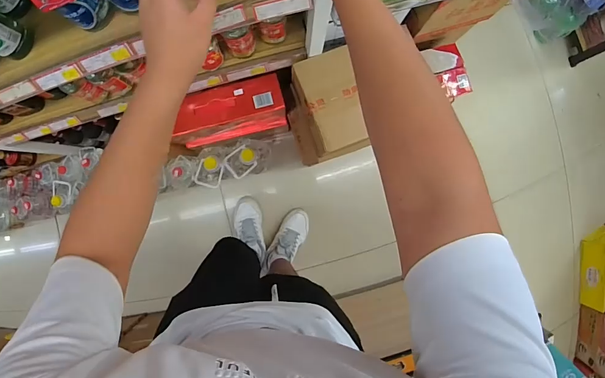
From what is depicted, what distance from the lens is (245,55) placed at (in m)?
0.79

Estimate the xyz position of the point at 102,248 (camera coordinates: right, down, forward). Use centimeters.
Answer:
(-20.2, 6.8, 34.7)

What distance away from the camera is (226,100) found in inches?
36.05

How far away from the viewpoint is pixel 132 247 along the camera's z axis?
1.233ft

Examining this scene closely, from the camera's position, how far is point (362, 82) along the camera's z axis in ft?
1.15

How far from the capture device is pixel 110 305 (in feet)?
1.03

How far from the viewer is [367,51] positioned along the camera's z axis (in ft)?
1.11

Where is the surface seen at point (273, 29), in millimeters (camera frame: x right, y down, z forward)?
(-49, -321, 713)

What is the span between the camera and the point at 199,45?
0.35m

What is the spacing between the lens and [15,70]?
1.618 ft

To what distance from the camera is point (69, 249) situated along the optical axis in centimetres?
34.4

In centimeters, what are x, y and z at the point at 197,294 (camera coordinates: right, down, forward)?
(-22.8, 24.4, 81.2)
